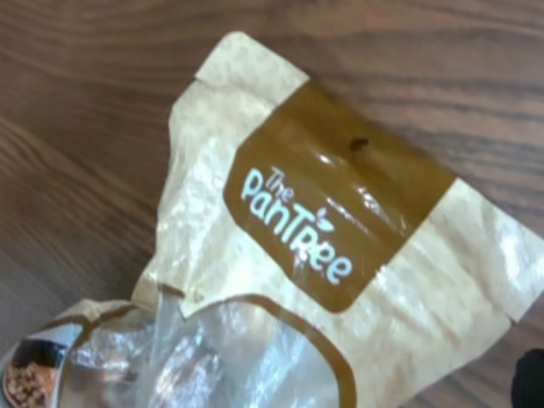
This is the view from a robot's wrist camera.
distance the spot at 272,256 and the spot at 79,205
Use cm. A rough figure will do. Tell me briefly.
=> Estimated: 16 cm.
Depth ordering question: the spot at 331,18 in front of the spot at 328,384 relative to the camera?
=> No
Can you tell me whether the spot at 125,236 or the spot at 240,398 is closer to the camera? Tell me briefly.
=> The spot at 240,398 is nearer the lens.
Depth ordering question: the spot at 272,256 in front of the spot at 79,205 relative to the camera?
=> Yes
